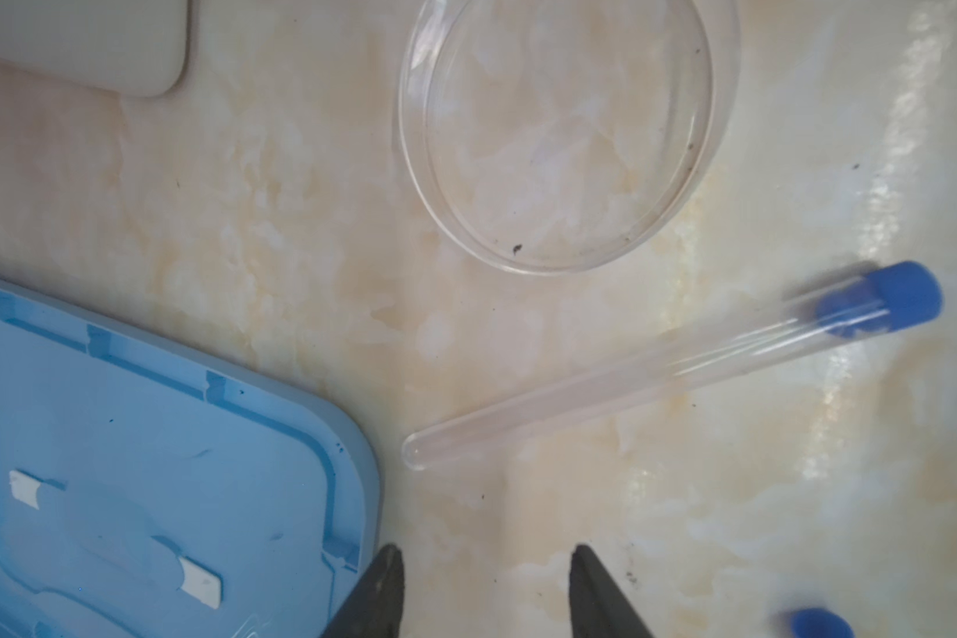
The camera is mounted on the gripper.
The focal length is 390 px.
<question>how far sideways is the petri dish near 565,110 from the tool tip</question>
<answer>Right 1 inch.</answer>
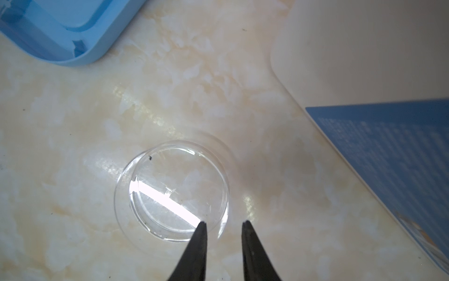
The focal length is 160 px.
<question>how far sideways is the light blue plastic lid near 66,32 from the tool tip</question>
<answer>Left 5 inches.</answer>
